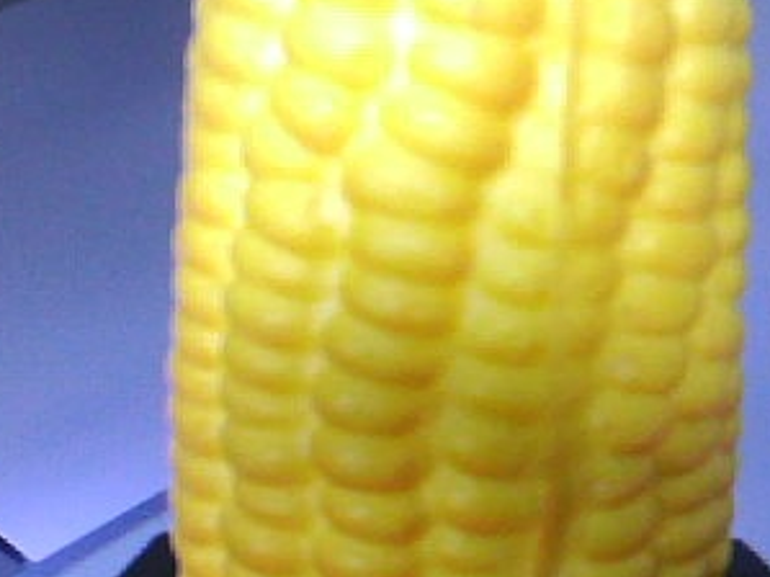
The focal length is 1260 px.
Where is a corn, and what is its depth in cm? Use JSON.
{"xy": [464, 225], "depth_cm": 8.3}
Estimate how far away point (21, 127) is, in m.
0.458
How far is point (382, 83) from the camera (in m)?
0.082
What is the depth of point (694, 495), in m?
0.094
